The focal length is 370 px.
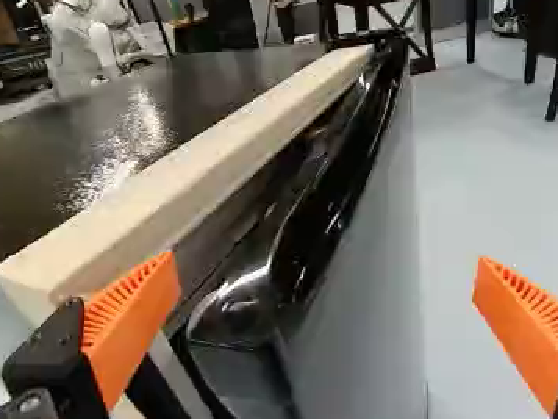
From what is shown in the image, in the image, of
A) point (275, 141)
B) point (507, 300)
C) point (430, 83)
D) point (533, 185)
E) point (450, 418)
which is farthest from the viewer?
point (430, 83)

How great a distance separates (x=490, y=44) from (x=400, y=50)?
363.9cm

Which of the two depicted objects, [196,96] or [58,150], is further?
[196,96]

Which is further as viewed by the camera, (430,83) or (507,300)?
(430,83)

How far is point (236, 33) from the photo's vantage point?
257.5 cm

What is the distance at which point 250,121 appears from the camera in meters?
0.308

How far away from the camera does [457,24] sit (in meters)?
3.674

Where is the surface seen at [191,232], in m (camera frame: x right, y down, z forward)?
(-0.052, 0.014, 0.237)

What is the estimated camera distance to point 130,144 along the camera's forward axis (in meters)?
0.326

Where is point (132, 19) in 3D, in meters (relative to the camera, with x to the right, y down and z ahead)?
(-0.965, -1.260, 2.530)

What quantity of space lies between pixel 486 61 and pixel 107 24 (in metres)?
2.824

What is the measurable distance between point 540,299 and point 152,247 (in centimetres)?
18.8

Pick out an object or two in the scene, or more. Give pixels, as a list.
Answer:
- fridge door [354, 305]

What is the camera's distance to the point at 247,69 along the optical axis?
0.479 metres

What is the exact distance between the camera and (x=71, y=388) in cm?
12.1

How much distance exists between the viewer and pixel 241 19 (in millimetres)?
2498

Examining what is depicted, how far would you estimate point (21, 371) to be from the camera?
0.390 ft

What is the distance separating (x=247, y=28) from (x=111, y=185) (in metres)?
2.582
